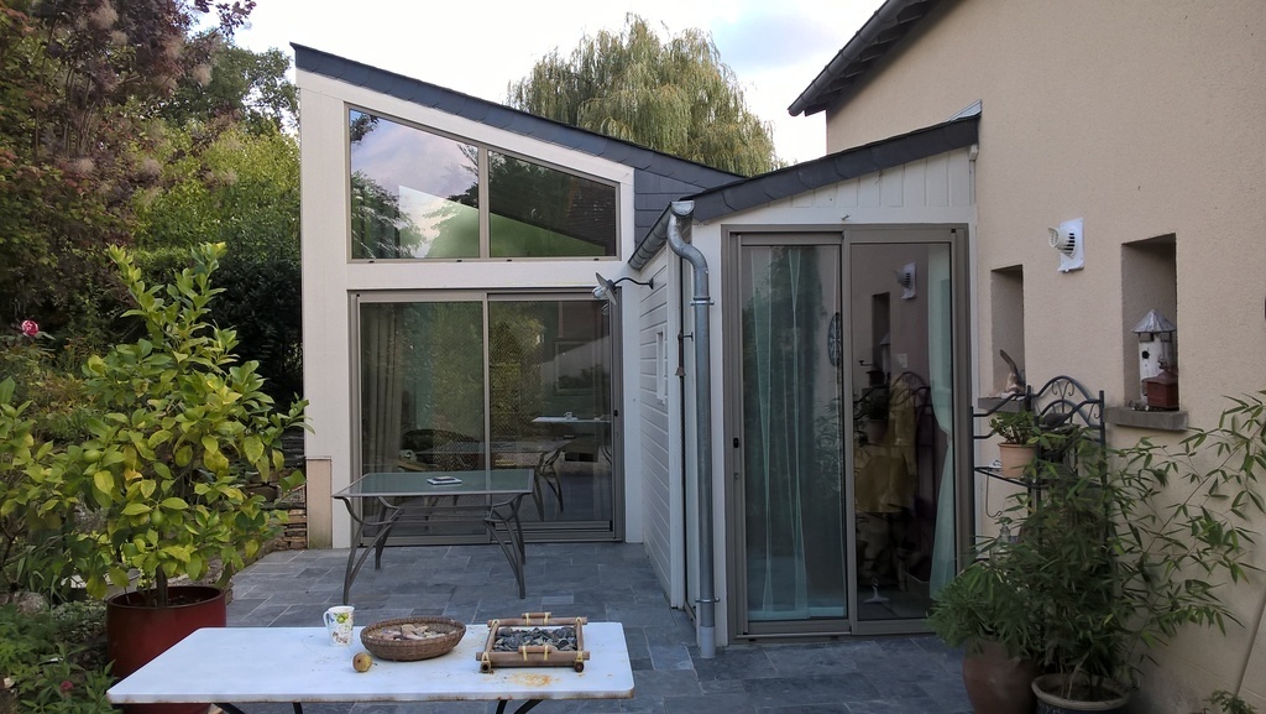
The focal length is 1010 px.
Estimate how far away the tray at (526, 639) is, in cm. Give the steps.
Endpoints: (478, 655), (588, 655)
Physical size ~ 31.8 cm
Size in pixels = 588 - 478 = 110 px
Distance from the camera = focal length * physical size / size in pixels = 1010 * 31.8 / 110 = 292.0 cm
